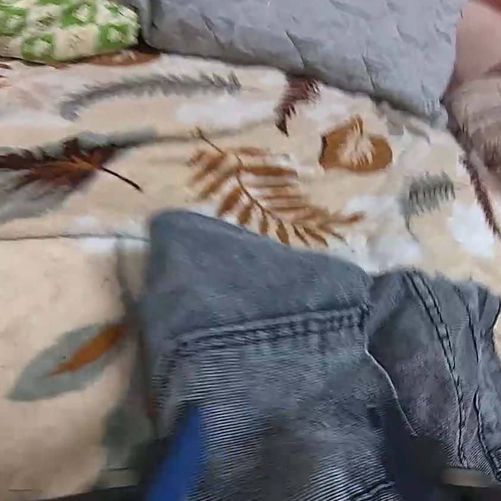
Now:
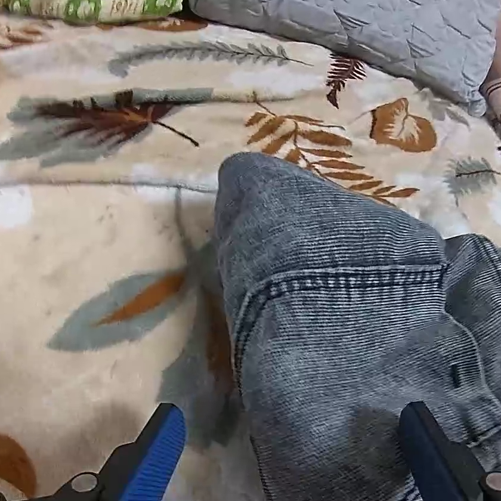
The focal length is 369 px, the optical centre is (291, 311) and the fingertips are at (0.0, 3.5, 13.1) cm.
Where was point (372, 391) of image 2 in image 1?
[287, 436]
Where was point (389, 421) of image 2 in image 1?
[297, 467]
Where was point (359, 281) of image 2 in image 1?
[270, 334]
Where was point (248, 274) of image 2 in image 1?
[162, 333]
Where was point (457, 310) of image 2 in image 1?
[381, 351]
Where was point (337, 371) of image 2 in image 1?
[249, 421]
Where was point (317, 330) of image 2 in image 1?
[227, 385]
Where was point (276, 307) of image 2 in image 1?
[185, 365]
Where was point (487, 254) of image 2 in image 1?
[416, 290]
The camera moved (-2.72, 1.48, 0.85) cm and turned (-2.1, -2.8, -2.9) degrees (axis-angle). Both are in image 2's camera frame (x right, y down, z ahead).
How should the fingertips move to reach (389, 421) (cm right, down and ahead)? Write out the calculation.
Same point in image 1: (297, 467)
Lens distortion: significant, but it mostly cancels in the depth
Corrected for the turn = (297, 467) rotated by (2.1, 2.8, 2.9) degrees = (307, 452)
Shift in x = 307 - 389 = -82 px
Pixels from centre = 307 - 291 = 16 px
Depth = (focal length * move right - pixels from centre * move ahead) / shift = (369 * (-2.72) - 16 * 0.85) / (-82) = (-1003.68 - 13.6) / (-82) = -1017.28 / (-82) = 12.4 cm
Right of the camera ≈ 3.4 cm
Down from the camera ≈ 3.9 cm
From the fingertips = (right, down, depth) - fingertips = (3.4, 3.9, 12.4) - (0.0, 3.5, 13.1) = (3.4, 0.4, -0.7) cm
Between the fingers? maybe
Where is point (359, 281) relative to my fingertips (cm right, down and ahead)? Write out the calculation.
Same point in image 1: (270, 334)
Lens distortion: small
Corrected for the turn = (270, 334) rotated by (2.1, 2.8, 2.9) degrees = (287, 320)
Shift in x = 287 - 359 = -72 px
Pixels from centre = 287 - 291 = -4 px
Depth = (focal length * move right - pixels from centre * move ahead) / shift = (369 * (-2.72) - (-4) * 0.85) / (-72) = (-1003.68 - (-3.4)) / (-72) = -1000.28 / (-72) = 13.9 cm
Right of the camera = (x - centre x) * depth / focal length = (359 - 291) * 13.9 / 369 = 2.6 cm
Down from the camera = (y - centre y) * depth / focal length = (281 - 311) * 13.9 / 369 = -1.1 cm
From the fingertips = (right, down, depth) - fingertips = (2.6, -1.1, 13.9) - (0.0, 3.5, 13.1) = (2.6, -4.6, 0.8) cm
Between the fingers? no
